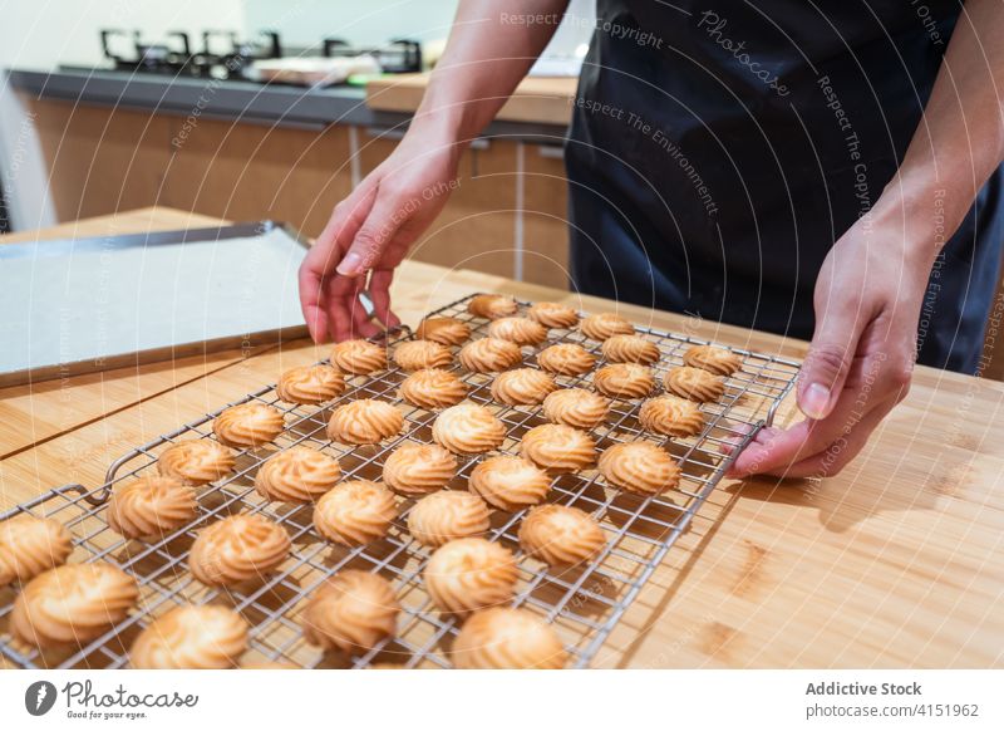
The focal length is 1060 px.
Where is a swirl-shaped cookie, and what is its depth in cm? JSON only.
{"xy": [73, 604], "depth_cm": 36.2}
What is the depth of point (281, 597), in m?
0.391
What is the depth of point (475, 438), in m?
0.464
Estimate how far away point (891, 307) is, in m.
0.424
